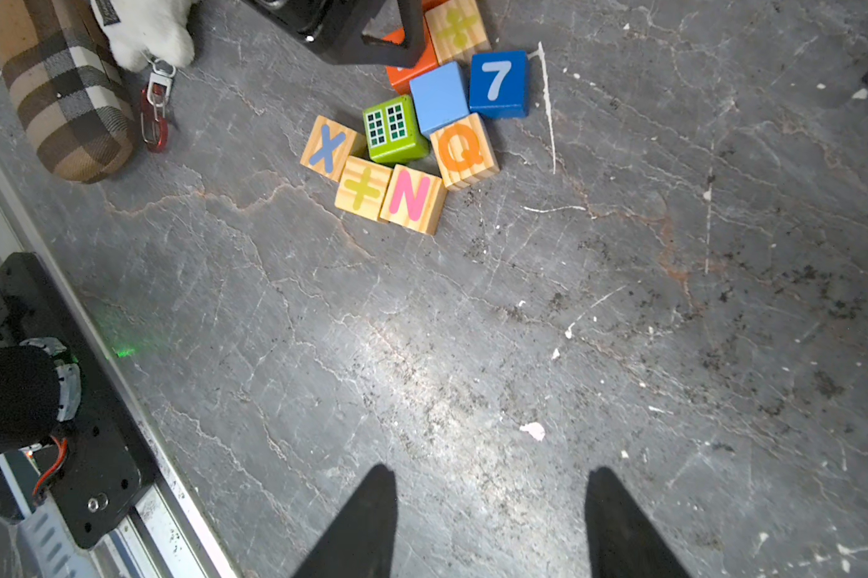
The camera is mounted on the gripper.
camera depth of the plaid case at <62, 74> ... 28 cm
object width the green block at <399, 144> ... 3 cm
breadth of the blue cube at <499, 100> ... 3 cm
